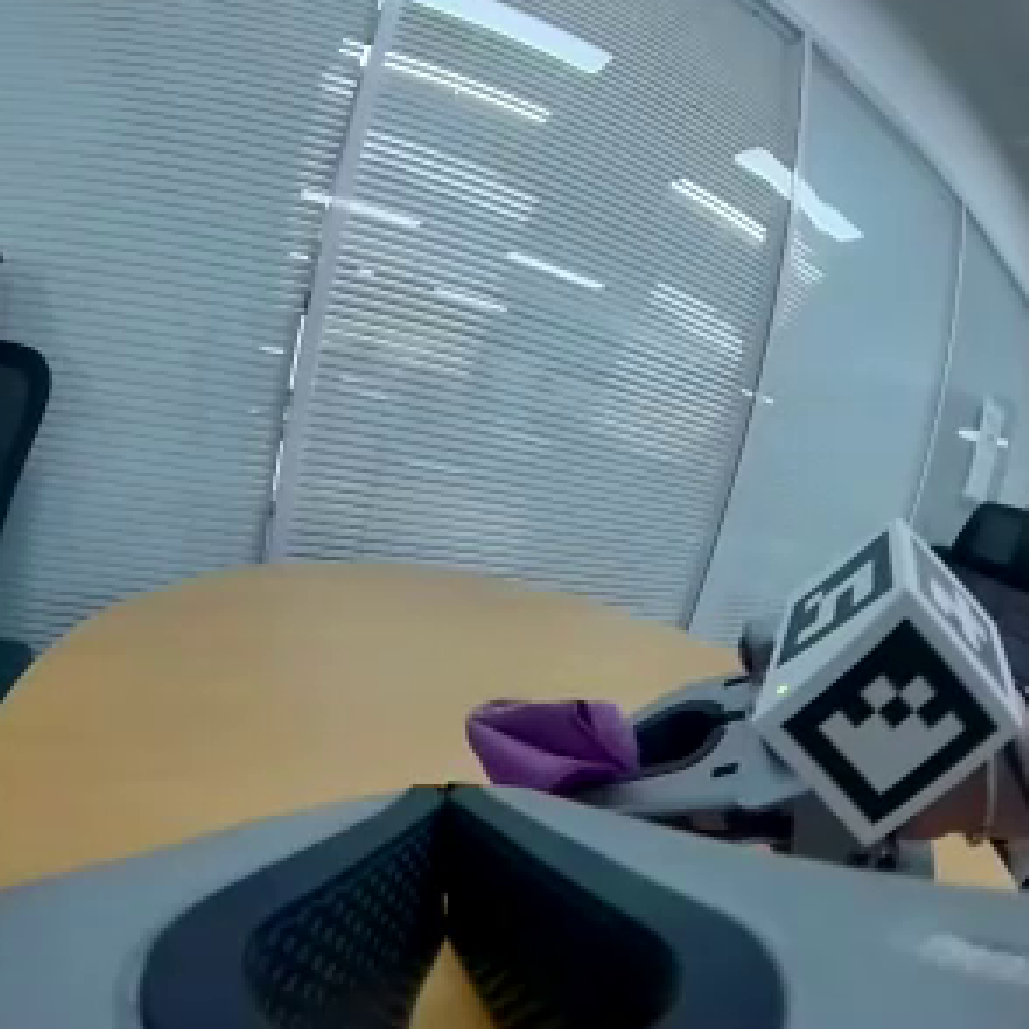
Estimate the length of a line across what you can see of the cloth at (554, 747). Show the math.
True size ≈ 8.1 cm
Edges: (470, 747), (638, 747)
Apparent size = 638 - 470 = 168 px
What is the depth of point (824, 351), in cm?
134.6
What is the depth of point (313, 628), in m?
0.628
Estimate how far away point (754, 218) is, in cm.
116.3
